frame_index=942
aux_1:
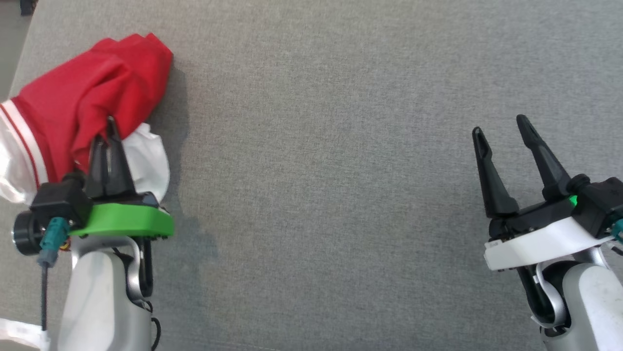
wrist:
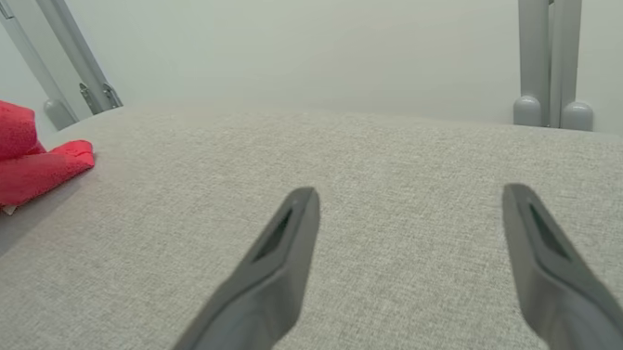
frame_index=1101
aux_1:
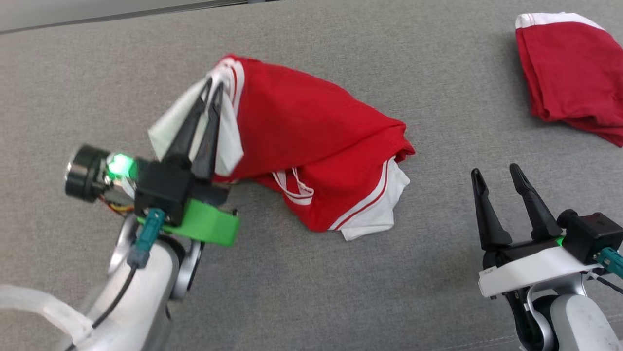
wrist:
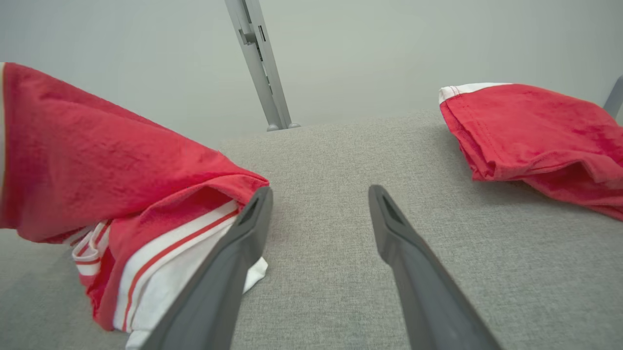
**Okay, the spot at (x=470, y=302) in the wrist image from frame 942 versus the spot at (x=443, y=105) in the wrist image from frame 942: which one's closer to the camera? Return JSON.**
{"value": "spot at (x=470, y=302) in the wrist image from frame 942"}

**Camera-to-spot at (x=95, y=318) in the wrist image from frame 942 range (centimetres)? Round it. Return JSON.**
{"value_cm": 27}

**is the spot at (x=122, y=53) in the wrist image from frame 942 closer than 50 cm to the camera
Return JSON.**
{"value": false}

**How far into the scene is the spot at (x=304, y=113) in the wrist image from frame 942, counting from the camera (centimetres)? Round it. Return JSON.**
{"value_cm": 45}

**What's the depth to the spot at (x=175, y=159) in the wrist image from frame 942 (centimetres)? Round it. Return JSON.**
{"value_cm": 42}

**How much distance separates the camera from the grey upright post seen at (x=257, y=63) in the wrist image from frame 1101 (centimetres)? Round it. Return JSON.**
{"value_cm": 63}

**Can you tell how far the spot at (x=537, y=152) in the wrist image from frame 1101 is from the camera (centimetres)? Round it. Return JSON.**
{"value_cm": 18}

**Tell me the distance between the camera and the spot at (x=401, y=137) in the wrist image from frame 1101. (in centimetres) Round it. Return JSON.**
{"value_cm": 32}

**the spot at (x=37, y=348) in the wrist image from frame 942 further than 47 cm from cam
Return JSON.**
{"value": false}

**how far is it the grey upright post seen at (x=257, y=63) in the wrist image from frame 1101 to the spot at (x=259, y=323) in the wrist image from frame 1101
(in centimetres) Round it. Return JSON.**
{"value_cm": 62}

